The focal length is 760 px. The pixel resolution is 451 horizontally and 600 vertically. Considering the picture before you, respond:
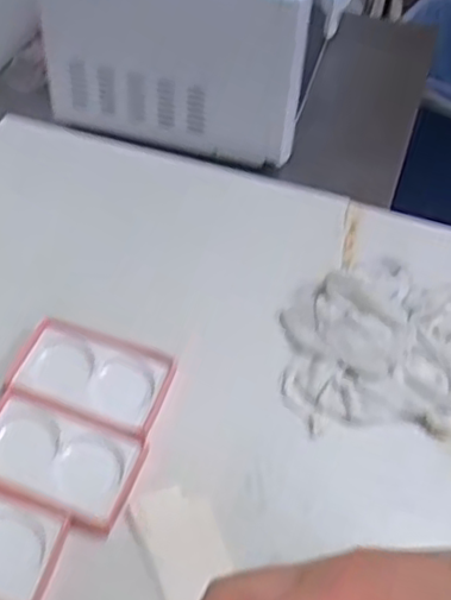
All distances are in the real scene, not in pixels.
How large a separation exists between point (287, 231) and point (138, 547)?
1.311 feet

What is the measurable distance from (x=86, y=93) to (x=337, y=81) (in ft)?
1.845

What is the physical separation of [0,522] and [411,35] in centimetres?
109.4

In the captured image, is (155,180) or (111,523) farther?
(155,180)

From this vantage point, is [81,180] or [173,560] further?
[81,180]

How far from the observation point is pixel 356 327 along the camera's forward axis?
0.759 meters

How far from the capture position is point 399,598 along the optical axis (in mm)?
296

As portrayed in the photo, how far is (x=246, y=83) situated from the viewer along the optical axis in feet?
2.828

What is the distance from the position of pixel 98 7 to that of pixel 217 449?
19.46 inches

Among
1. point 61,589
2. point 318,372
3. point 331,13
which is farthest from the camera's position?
point 331,13

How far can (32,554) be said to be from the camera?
63.6cm

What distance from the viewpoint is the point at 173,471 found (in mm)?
691

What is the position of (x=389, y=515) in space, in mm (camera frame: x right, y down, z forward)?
(143, 185, 694)

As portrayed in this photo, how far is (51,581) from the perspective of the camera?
2.062 feet

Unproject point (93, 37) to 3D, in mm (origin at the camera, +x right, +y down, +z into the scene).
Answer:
(-155, -308, 858)

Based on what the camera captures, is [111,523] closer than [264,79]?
Yes

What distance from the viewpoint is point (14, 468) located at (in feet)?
2.215

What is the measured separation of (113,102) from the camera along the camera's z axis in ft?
3.067

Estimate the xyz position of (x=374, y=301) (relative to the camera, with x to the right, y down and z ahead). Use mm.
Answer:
(151, 0, 781)

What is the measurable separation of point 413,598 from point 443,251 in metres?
0.625

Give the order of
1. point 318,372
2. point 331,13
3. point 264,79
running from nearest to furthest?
point 318,372 → point 264,79 → point 331,13

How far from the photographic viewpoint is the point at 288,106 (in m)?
0.885

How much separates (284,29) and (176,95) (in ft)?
0.576
